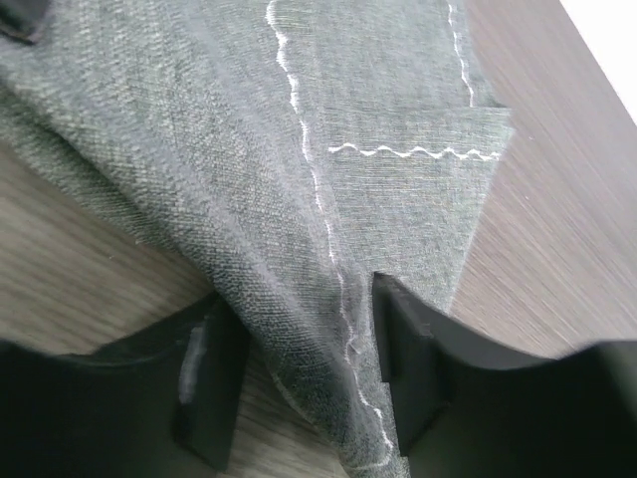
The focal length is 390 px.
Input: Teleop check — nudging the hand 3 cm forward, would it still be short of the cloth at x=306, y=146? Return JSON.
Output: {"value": true}
